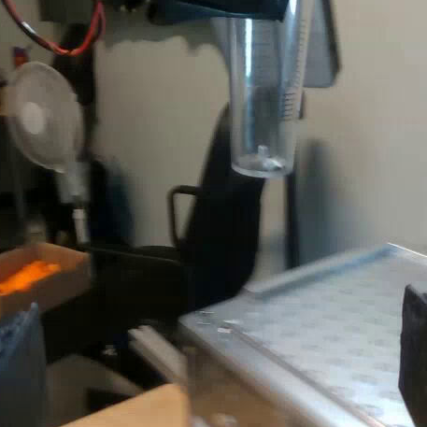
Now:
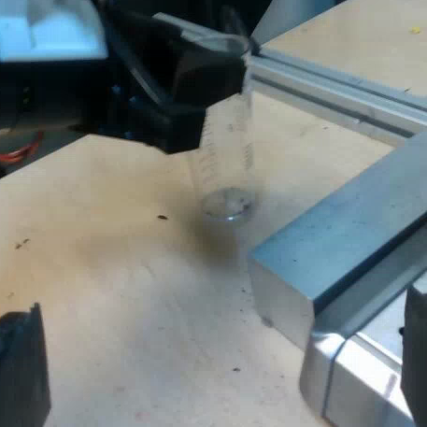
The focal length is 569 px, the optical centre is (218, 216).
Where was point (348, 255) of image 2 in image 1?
out of view
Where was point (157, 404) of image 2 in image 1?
out of view
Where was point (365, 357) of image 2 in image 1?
out of view
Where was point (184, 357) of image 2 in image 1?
out of view
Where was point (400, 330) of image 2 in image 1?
out of view
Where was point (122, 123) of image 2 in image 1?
out of view
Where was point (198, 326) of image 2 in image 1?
out of view
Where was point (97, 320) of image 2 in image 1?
out of view
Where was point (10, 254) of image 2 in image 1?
out of view
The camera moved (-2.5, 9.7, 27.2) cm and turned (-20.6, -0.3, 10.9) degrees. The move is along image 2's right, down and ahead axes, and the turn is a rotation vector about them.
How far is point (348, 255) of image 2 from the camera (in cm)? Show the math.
Match in image 1: out of view, so can't triangulate
Depth by eye ≈ 29.3 cm
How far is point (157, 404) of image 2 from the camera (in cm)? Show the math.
Match in image 1: out of view, so can't triangulate
Depth by eye ≈ 30.6 cm
